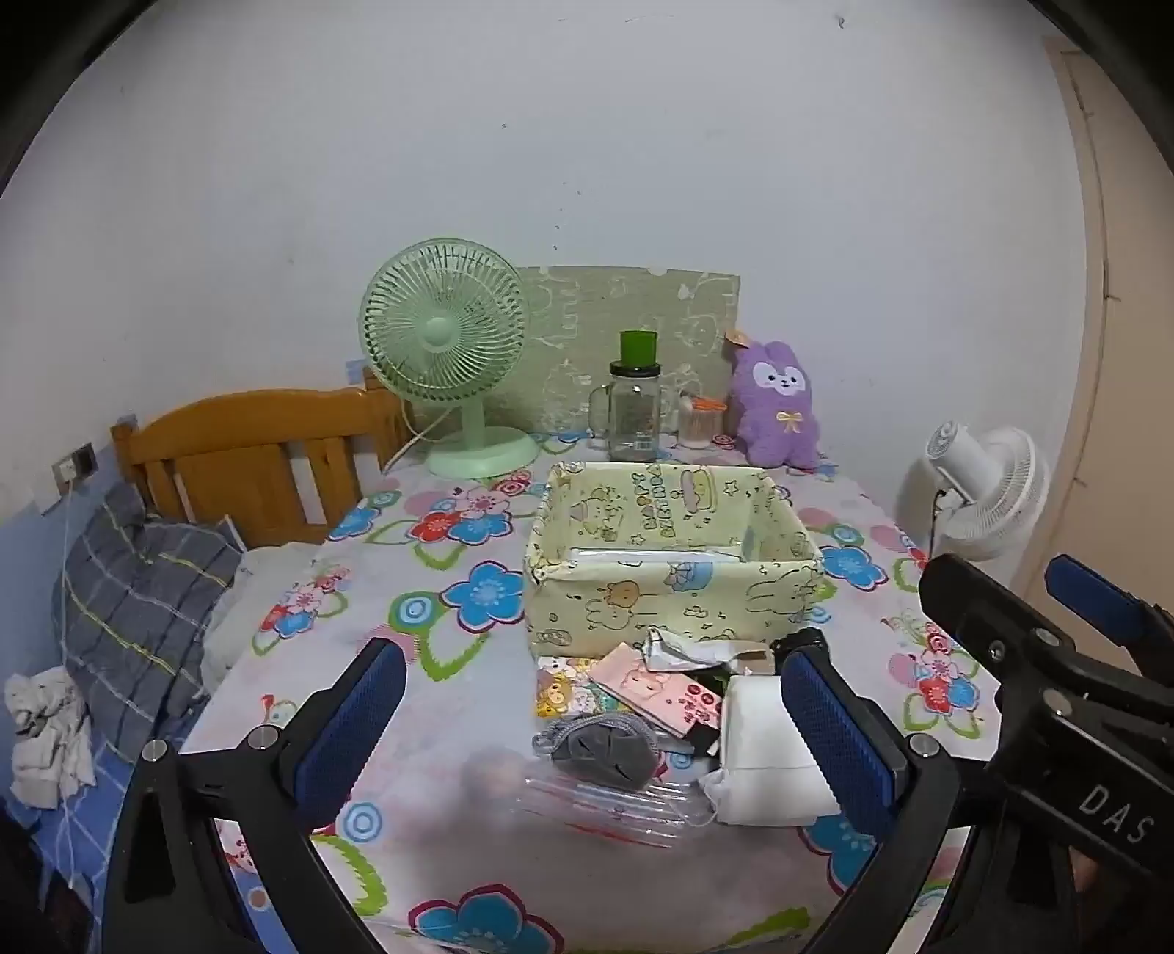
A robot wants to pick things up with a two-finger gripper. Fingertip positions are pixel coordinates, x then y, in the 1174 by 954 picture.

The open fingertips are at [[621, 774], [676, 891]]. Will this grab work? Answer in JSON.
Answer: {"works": false, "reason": "finger_hits_object"}

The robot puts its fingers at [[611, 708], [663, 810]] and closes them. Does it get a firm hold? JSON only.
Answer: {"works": true}

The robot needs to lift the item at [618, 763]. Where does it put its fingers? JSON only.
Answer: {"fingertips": [[528, 733], [678, 769]]}

